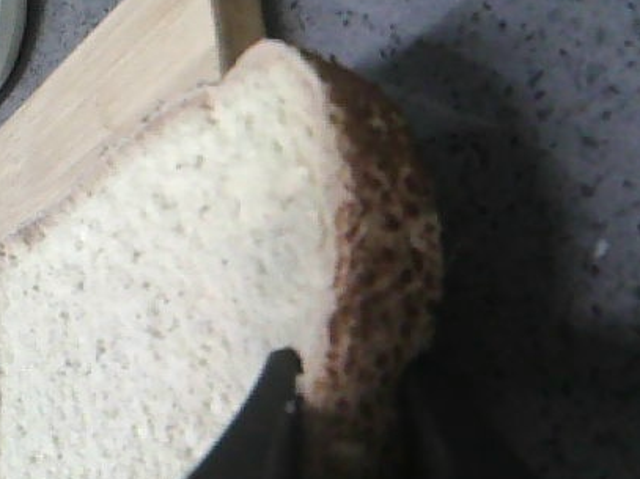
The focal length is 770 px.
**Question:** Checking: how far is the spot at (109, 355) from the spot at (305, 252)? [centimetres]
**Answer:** 6.1 cm

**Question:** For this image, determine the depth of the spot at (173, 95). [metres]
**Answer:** Its depth is about 0.191 m.

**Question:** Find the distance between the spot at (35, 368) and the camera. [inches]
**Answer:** The spot at (35, 368) sits about 7.2 in away.

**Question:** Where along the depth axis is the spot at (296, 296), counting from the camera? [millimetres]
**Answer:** That's 122 mm.

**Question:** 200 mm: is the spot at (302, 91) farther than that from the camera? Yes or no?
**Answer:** no

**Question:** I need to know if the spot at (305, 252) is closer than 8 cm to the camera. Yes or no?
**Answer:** no

